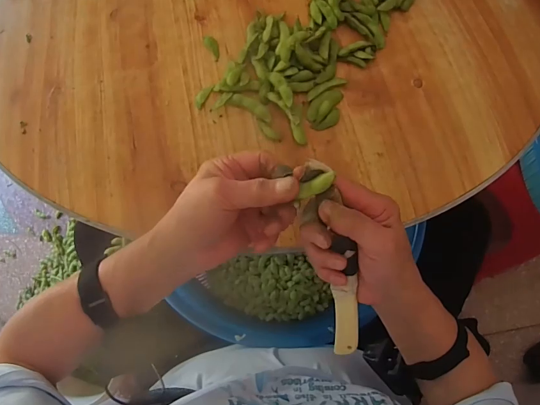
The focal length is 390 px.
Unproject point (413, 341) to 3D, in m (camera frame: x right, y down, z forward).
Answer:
(0.136, 0.132, 0.336)

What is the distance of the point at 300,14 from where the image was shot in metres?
0.451

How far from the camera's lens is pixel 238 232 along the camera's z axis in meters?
0.327

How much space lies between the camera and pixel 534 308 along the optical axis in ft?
3.453

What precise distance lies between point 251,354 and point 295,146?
246mm

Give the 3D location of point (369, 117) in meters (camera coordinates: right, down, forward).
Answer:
(0.111, -0.093, 0.418)

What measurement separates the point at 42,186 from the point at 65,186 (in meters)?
0.032

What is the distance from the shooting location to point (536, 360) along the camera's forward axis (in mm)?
957

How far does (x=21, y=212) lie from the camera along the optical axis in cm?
115.0

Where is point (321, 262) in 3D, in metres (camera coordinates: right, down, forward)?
(0.042, 0.048, 0.311)

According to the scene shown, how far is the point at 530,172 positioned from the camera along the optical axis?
598 mm

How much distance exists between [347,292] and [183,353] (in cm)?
29.0

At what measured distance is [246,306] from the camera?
1.945 feet

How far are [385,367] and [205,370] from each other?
20.8 centimetres

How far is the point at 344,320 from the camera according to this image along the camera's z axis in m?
0.342

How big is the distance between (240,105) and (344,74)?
12.5cm

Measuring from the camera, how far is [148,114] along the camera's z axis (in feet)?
1.379
